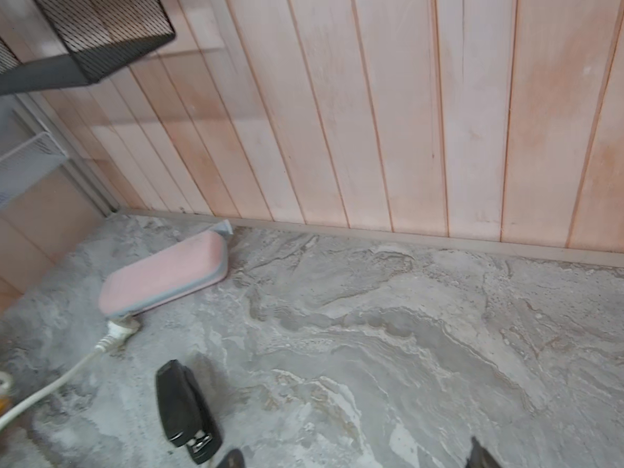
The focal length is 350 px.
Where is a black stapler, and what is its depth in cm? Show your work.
Location: (191, 429)
Edges: (161, 366), (205, 461)
Span in the image = √((205 − 161)² + (461 − 366)²) = 105 px
Actual span ≈ 10.3 cm
Distance = focal length × actual span ÷ span in the image = 350 × 10.3 ÷ 105 = 34.3 cm
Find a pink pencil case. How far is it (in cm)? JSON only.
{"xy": [187, 266], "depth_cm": 47.0}
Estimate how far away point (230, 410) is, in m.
0.36
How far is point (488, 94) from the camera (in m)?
0.34
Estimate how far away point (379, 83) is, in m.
0.37
